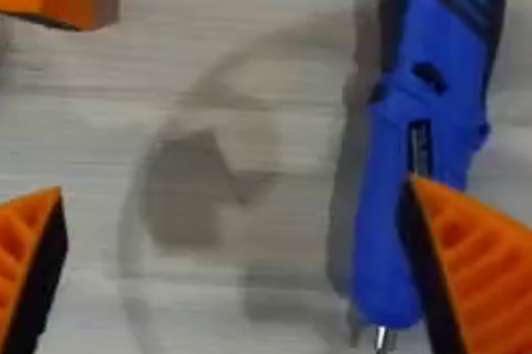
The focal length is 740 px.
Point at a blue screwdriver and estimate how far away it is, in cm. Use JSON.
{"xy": [444, 13], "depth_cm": 31.7}
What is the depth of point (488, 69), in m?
0.326
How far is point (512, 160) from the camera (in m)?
0.359
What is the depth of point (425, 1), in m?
0.319
